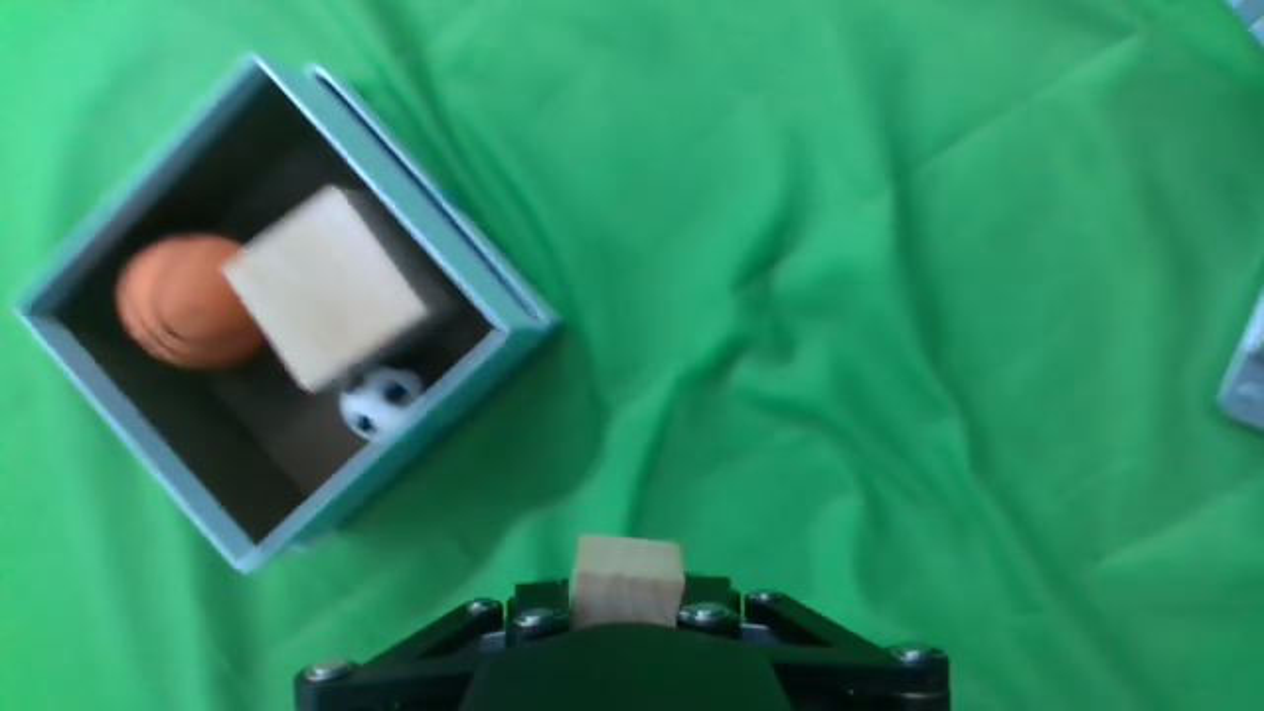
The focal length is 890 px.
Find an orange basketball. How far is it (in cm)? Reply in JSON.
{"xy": [182, 313], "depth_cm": 36.0}
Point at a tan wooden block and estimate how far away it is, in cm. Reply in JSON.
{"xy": [629, 569], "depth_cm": 14.5}
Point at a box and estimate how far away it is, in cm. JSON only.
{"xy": [257, 457], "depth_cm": 41.3}
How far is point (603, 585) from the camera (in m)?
0.143
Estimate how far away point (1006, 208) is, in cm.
37.0
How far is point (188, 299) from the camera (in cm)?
36.0
